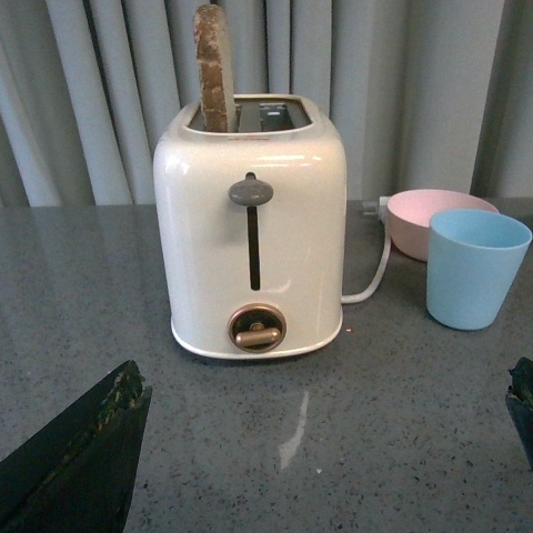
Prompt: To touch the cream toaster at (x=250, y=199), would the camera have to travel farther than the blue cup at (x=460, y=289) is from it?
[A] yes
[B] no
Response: [B]

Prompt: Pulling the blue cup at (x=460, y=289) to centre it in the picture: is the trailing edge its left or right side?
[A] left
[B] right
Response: [B]

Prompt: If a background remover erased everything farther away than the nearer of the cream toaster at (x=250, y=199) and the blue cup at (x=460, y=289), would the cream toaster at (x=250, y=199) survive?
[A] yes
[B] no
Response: [A]

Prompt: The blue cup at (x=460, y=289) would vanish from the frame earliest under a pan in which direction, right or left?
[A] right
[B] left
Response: [B]

